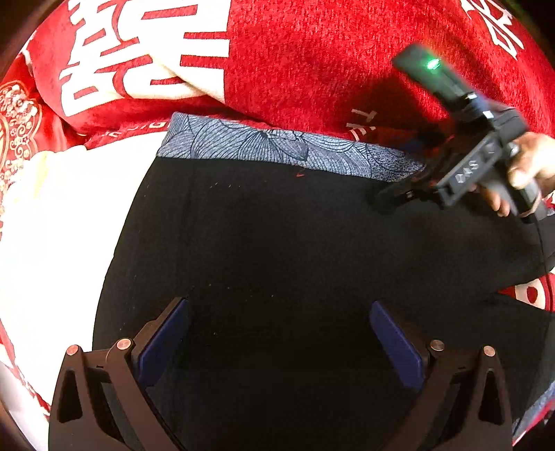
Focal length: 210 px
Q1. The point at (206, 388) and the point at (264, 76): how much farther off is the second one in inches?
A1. Roughly 3.8 inches

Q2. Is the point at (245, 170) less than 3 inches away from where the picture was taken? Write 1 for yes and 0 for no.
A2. 0

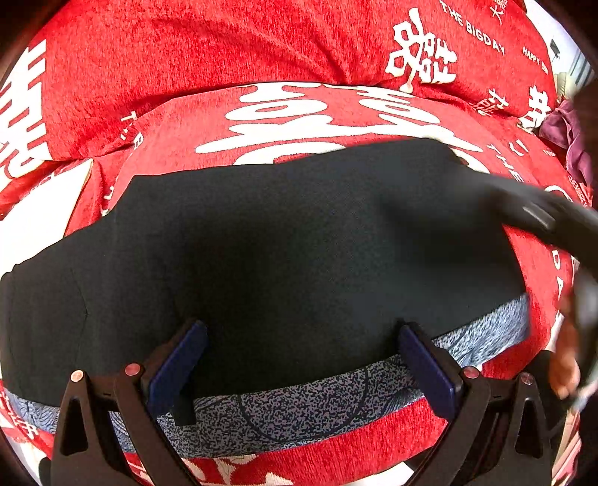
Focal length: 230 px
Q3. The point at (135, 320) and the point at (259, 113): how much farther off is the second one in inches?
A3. Roughly 5.8 inches

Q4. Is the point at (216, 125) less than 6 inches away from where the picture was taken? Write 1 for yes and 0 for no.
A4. 0

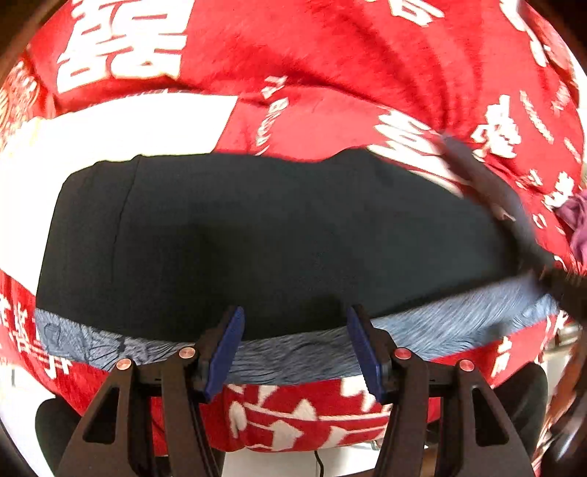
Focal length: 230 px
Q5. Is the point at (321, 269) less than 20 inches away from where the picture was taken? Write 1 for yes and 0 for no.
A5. 1

